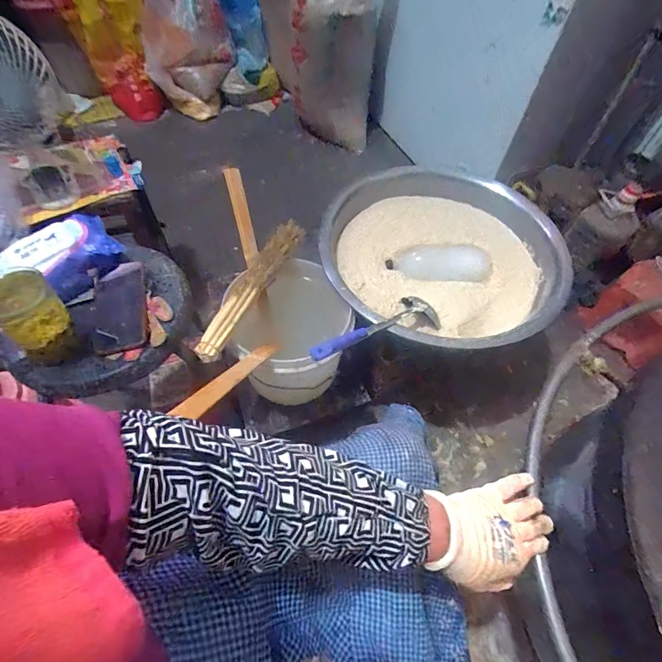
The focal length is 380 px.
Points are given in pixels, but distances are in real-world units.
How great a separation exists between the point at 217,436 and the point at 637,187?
4.223ft

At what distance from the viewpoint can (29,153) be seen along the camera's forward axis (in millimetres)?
815

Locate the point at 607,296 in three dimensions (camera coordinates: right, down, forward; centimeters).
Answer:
(77.4, -9.6, 106.9)

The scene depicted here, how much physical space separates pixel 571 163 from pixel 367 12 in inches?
33.68

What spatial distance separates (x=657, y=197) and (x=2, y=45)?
4.986 feet

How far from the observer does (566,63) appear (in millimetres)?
959

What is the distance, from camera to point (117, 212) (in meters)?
0.858

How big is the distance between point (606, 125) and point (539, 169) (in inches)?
7.40

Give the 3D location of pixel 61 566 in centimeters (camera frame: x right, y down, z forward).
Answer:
(-11.8, 10.3, 16.7)

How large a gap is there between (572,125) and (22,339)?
138.1cm

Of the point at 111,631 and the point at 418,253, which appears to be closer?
the point at 111,631

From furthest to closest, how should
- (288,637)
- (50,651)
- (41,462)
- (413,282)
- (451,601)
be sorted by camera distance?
1. (413,282)
2. (451,601)
3. (288,637)
4. (41,462)
5. (50,651)

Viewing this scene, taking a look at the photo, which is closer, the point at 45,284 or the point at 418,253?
the point at 45,284

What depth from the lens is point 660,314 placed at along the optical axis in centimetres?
101.1

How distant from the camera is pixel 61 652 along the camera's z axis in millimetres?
149

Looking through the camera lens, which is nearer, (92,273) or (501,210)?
(92,273)

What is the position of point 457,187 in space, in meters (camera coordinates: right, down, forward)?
(0.331, -0.377, 1.002)

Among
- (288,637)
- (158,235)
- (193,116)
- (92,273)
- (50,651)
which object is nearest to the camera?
(50,651)

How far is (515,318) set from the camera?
0.829m

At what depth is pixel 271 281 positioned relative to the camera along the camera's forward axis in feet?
2.515

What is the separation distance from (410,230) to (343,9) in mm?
893

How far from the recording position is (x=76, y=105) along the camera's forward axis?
69.25 inches

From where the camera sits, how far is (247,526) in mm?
278
